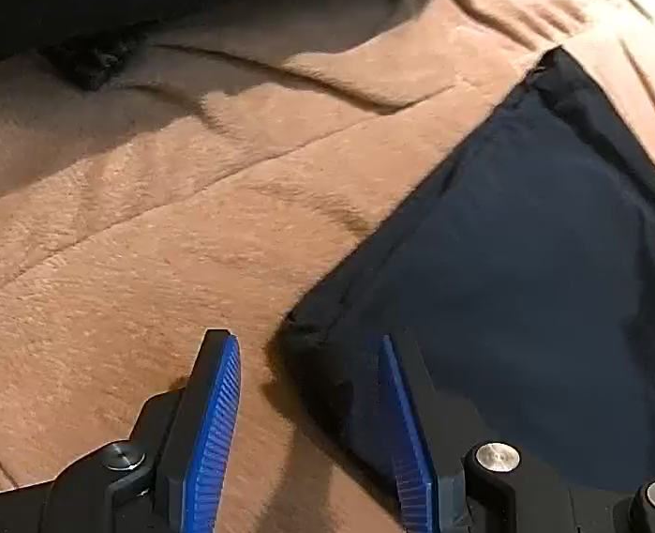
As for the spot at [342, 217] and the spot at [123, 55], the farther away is the spot at [342, 217].
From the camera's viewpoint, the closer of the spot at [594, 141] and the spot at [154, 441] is the spot at [154, 441].
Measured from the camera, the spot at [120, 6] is 126 mm away.
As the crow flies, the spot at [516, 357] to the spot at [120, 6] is 165 mm.
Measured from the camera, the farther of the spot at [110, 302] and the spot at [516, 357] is the spot at [516, 357].
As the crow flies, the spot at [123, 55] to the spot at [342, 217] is 86 mm.
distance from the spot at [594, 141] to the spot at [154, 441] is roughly 263 mm
